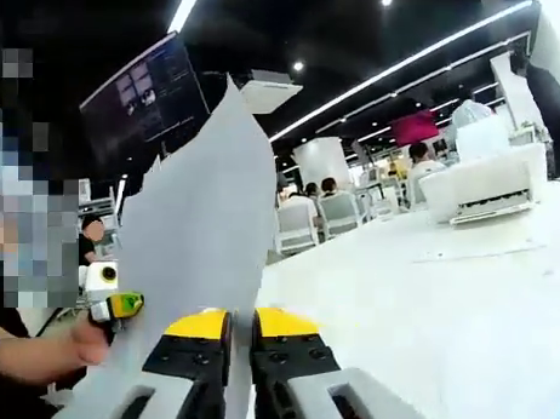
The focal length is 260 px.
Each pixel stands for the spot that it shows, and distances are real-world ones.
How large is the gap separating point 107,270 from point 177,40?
0.779 m

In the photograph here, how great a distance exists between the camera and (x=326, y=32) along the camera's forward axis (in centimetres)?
265.4

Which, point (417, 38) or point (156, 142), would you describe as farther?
point (417, 38)

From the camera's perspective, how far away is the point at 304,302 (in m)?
0.438

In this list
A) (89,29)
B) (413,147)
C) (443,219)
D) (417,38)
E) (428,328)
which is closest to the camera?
(428,328)

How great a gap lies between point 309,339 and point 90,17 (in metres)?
2.792

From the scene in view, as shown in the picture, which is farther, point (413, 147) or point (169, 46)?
point (413, 147)

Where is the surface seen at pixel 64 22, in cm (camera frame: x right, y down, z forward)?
(-190.1, -174.2, 120.7)

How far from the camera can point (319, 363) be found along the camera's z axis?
6.8 cm

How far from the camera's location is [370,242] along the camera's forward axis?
73.6cm

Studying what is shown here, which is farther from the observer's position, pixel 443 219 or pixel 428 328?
pixel 443 219

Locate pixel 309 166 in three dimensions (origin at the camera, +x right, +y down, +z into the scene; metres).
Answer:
(0.641, -0.903, 5.355)

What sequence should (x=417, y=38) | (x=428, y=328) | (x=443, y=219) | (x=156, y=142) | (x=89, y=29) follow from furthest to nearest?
(x=417, y=38), (x=89, y=29), (x=156, y=142), (x=443, y=219), (x=428, y=328)

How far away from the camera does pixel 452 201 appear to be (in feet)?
2.053

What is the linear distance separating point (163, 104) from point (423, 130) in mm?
2975

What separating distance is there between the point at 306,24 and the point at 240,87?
3.895 ft

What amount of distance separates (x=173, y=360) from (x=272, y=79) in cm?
349.3

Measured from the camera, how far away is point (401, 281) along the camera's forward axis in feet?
1.295

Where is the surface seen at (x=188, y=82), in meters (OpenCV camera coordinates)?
(-0.289, -0.417, 0.724)

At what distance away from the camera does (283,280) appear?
60.8cm

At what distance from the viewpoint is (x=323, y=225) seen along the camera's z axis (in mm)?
3076

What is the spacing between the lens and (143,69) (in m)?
0.725

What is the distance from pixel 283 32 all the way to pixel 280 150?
293.4cm
